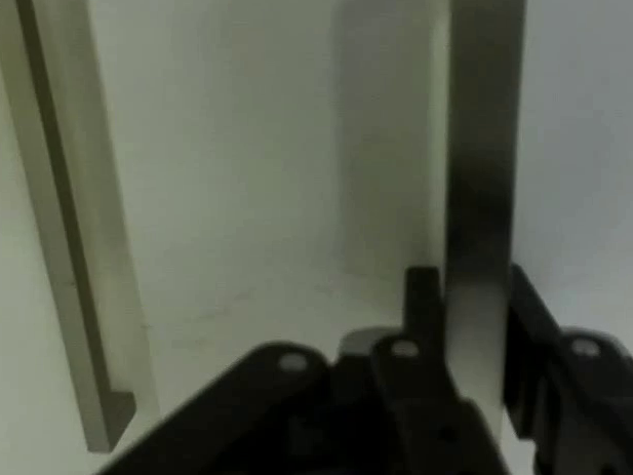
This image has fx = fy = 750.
<question>Camera distance of the spot at pixel (77,321)?
(1) 19.5cm
(2) 33.5cm</question>
<answer>(2)</answer>
<question>Work out how far the spot at pixel (39,301) is from the camera's viewpoint.
(1) 36.9cm
(2) 24.7cm</question>
<answer>(1)</answer>
<question>So how far is the spot at pixel (323,335) from the spot at pixel (13,102)?
(1) 8.1cm
(2) 17.3cm</question>
<answer>(2)</answer>
<question>What distance separates the spot at pixel (267,408) from the camera?
(1) 17.9cm
(2) 10.9cm
(3) 29.3cm</question>
<answer>(2)</answer>
